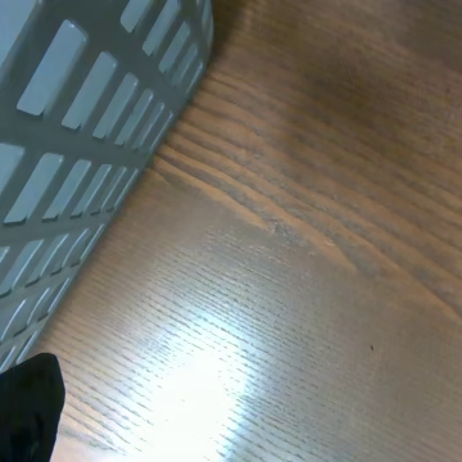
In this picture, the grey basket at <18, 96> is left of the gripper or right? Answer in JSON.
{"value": "left"}
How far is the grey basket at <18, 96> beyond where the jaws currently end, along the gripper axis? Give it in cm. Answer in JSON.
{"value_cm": 4.9}
